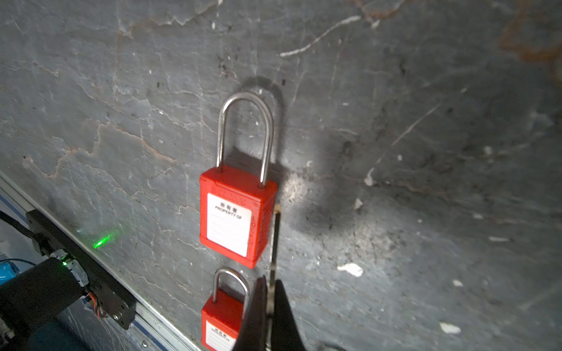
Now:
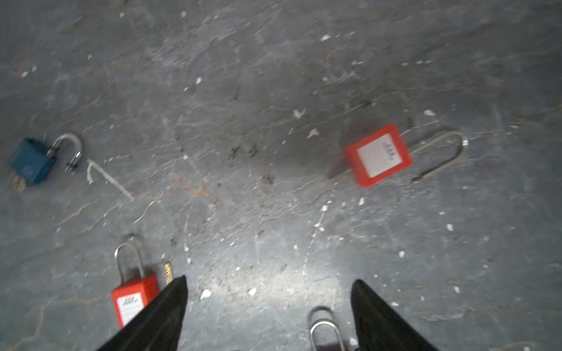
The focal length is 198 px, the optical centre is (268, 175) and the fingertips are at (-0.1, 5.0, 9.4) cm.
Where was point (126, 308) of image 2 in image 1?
[219, 216]
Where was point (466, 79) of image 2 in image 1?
out of view
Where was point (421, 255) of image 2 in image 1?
out of view
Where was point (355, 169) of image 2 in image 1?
out of view
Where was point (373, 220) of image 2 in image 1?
out of view
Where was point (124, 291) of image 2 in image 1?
[223, 190]
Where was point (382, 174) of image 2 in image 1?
out of view
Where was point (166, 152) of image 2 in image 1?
out of view
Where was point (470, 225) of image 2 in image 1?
out of view
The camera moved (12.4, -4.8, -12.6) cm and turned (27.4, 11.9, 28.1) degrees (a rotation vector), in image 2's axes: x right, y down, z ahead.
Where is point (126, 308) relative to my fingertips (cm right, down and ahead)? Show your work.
In image 1: (219, 216)
Lens distortion: small
Corrected for the turn = (219, 216) rotated by (-27.4, -11.9, -28.1) degrees = (216, 382)
Disparity in x = 216 − 126 = 90 px
Pixels from centre = 216 − 268 = -52 px
Depth = (focal length × move right − pixels from centre × move ahead) / disparity = (198 × 12.4 − (-52) × (-12.6)) / 90 = (2455.2 − 655.2) / 90 = 1800 / 90 = 20.0 cm
Right of the camera ≈ -14.3 cm
Down from the camera ≈ 12.6 cm
From the fingertips = (right, down, depth) − fingertips = (-14.3, 12.6, 20.0) − (-0.1, 5.0, 9.4) = (-14.2, 7.6, 10.6) cm
If I closed now, would that point be between the fingertips? no
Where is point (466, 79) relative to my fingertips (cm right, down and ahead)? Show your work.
In image 1: out of view, so can't triangulate
Depth ≈ 18.8 cm
Right of the camera ≈ 18.8 cm
Down from the camera ≈ -8.6 cm
From the fingertips = (right, down, depth) − fingertips = (18.8, -8.6, 18.8) − (-0.1, 5.0, 9.4) = (18.9, -13.6, 9.4) cm
If I closed now, would that point be between the fingertips? no
